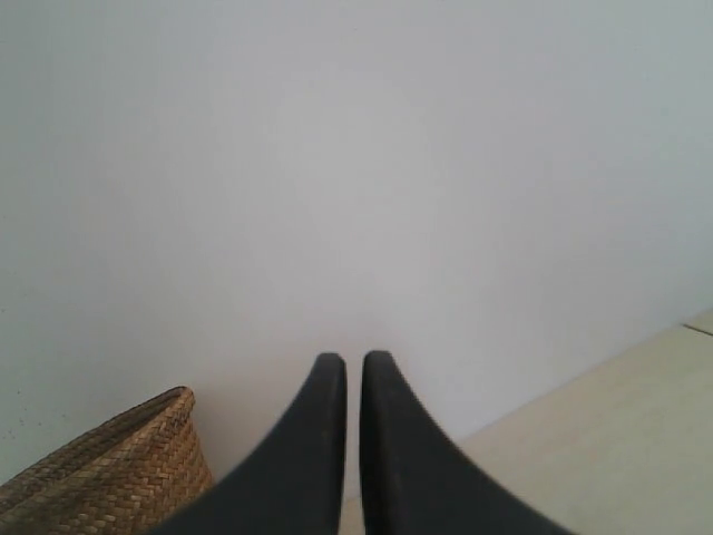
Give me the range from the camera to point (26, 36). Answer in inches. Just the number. 22.1
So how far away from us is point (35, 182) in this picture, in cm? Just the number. 58.8
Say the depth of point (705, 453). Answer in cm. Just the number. 48.4
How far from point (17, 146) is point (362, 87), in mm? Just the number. 371
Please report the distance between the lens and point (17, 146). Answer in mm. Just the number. 579
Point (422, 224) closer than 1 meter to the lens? Yes.
